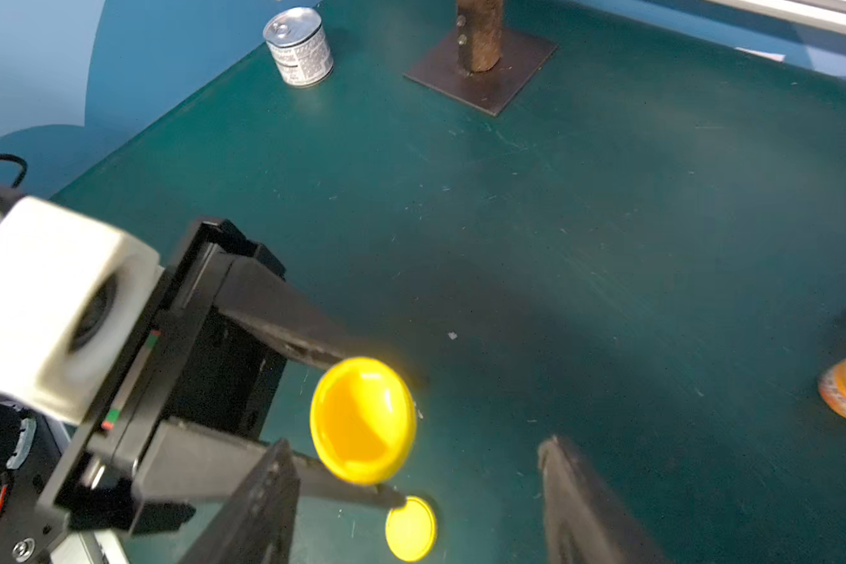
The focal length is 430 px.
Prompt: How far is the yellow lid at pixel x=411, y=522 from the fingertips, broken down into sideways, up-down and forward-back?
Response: left: 0.0 centimeters; down: 20.5 centimeters; forward: 11.0 centimeters

